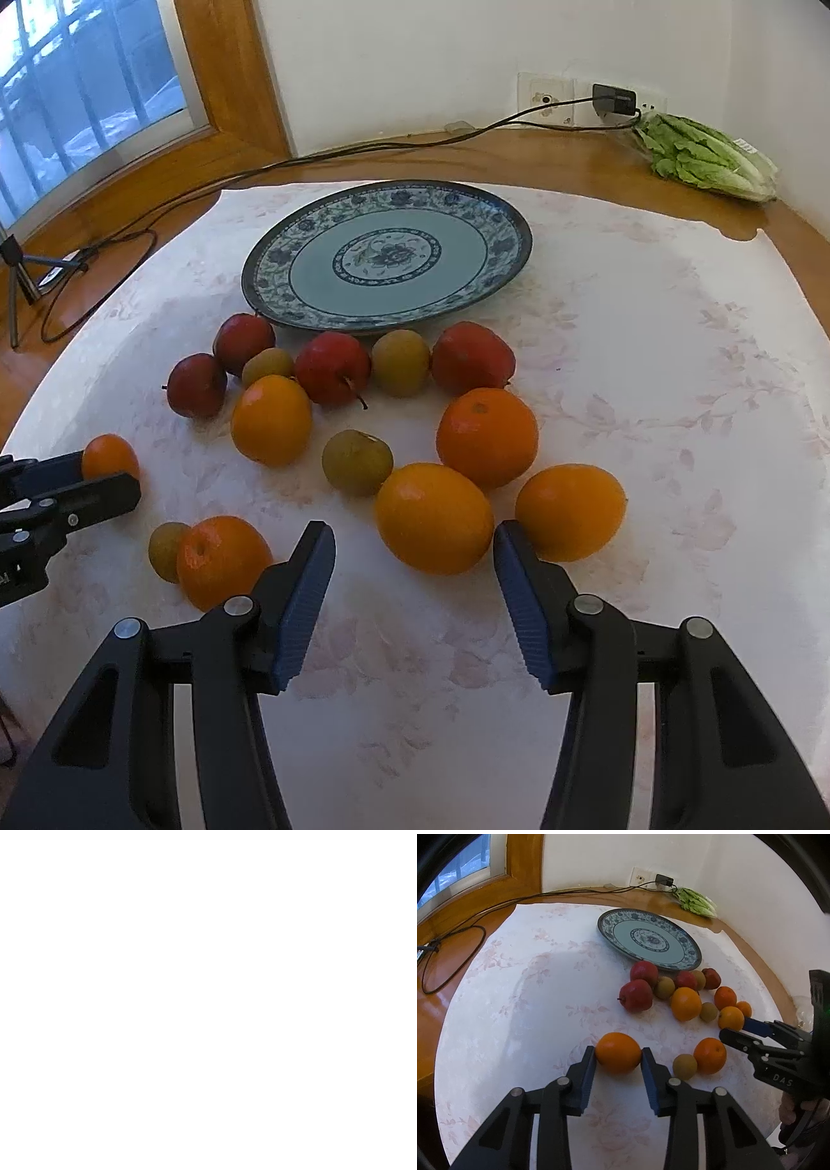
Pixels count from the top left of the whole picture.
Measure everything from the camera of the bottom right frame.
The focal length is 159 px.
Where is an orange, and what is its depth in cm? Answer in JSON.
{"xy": [618, 1048], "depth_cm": 10.7}
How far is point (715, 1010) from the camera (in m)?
0.165
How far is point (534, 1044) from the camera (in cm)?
12.3
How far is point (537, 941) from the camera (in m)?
0.192
